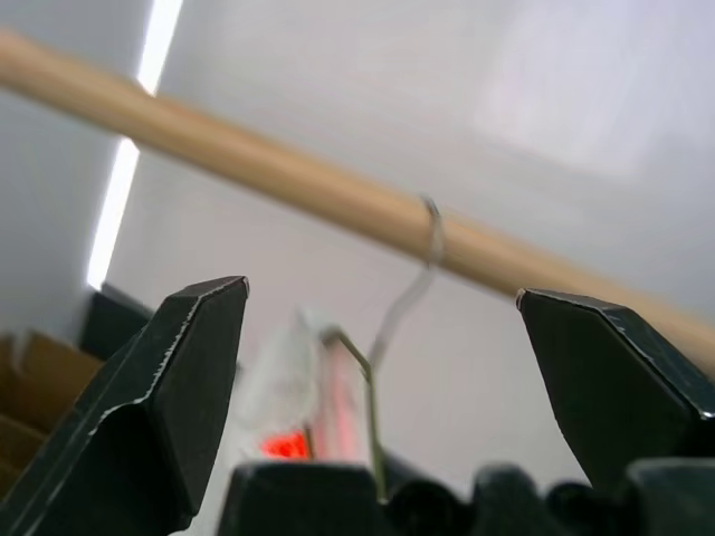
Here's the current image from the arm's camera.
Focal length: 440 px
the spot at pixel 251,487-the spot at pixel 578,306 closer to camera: The spot at pixel 251,487
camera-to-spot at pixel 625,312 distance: 3 inches
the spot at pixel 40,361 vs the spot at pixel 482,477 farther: The spot at pixel 40,361
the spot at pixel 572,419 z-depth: 3 inches
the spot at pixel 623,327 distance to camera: 3 inches
